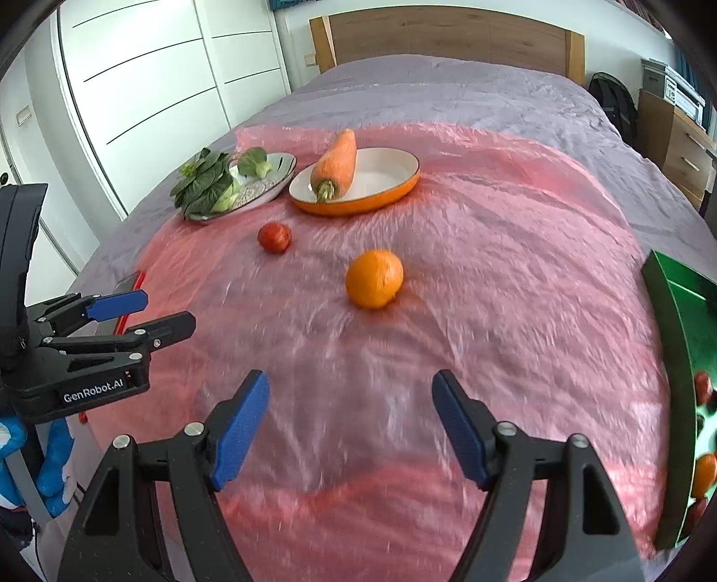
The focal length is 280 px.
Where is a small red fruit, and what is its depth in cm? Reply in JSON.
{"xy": [274, 235], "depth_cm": 25.5}
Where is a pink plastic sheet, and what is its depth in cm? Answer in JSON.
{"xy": [524, 293], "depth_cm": 17.4}
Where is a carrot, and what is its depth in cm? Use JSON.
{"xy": [332, 174], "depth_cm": 28.4}
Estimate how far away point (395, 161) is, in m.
0.34
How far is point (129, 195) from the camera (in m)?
0.72
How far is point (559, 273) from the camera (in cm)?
17.8
